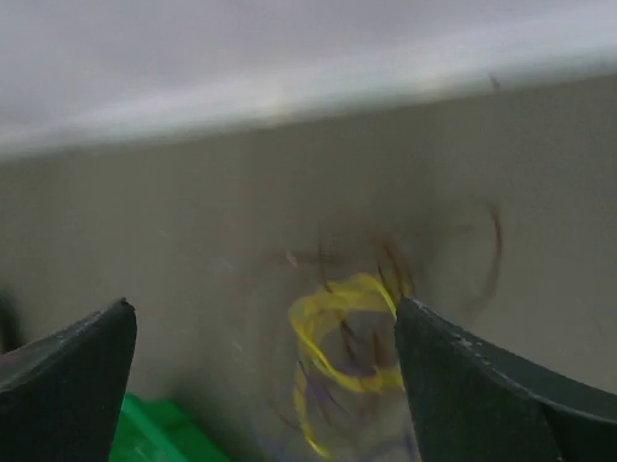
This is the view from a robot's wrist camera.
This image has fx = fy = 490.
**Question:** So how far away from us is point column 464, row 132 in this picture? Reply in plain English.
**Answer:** The camera is separated from point column 464, row 132 by 35.7 cm.

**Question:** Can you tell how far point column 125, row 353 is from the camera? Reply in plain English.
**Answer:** Point column 125, row 353 sits 13.3 cm from the camera.

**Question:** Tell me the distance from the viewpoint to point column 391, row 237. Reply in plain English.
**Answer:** The estimated depth of point column 391, row 237 from the camera is 37.0 cm.

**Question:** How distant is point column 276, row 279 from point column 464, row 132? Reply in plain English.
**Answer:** The direct distance between point column 464, row 132 and point column 276, row 279 works out to 18.4 cm.

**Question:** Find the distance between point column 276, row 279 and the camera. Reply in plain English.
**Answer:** Along the camera's viewing axis, point column 276, row 279 is 40.4 cm out.

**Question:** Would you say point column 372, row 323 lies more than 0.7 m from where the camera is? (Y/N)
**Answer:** N

